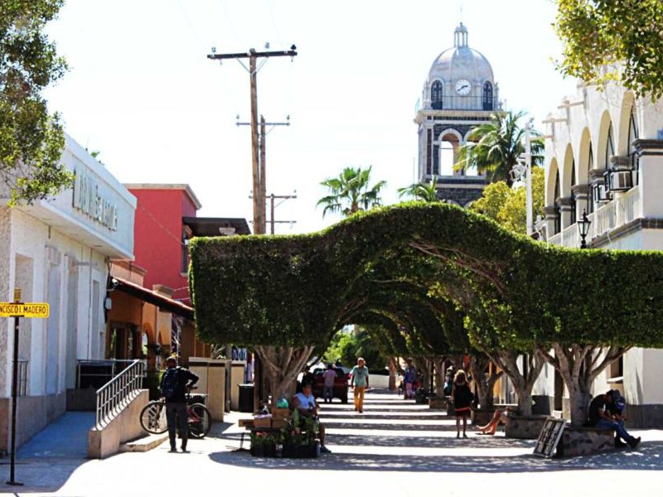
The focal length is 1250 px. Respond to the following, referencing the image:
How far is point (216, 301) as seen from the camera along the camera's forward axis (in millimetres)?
23971

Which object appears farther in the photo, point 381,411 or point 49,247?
point 381,411

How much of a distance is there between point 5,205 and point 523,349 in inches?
438

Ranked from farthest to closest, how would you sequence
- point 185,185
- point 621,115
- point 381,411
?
point 185,185, point 381,411, point 621,115

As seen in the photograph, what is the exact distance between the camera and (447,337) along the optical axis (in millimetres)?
37723

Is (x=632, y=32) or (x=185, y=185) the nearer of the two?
(x=632, y=32)

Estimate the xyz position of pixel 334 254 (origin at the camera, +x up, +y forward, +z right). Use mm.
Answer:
(-118, 23610, 55)

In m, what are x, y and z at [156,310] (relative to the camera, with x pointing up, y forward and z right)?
(-2.11, 42.77, -5.99)

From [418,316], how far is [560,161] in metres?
7.70

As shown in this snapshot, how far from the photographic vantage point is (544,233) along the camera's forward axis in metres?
44.6

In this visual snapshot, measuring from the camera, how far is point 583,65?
16.8 m

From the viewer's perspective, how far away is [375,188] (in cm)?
6298

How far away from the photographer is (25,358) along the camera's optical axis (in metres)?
22.7

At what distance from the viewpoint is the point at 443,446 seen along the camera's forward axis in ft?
88.1

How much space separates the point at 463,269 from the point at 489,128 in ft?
125

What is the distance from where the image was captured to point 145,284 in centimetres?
5256

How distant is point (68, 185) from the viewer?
1875 centimetres

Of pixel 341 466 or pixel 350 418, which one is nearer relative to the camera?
pixel 341 466

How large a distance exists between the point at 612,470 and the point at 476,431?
11.7 m

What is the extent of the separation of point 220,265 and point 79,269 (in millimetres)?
5974

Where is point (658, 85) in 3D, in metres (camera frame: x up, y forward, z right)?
(2.03, 15.54, 4.08)

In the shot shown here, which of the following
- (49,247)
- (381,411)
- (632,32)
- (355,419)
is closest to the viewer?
(632,32)

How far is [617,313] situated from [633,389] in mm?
6778
